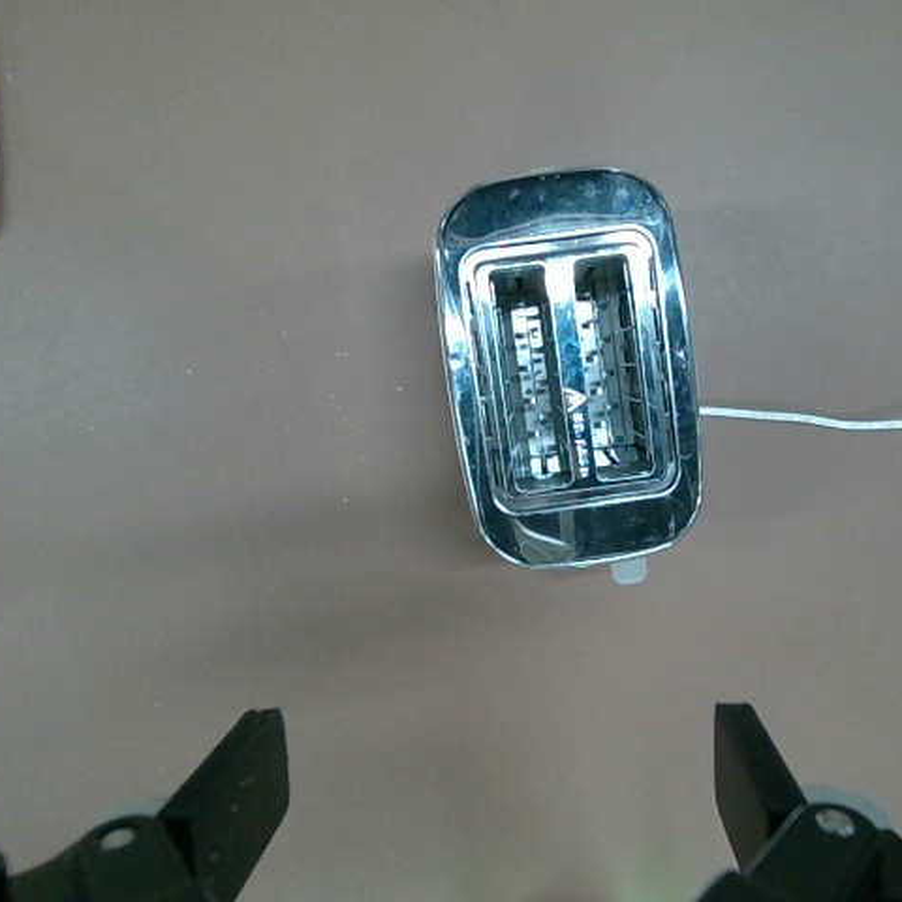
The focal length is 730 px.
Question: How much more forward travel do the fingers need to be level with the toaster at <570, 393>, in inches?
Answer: About 11.8 inches along the axis.

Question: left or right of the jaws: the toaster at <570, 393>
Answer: Looks like right.

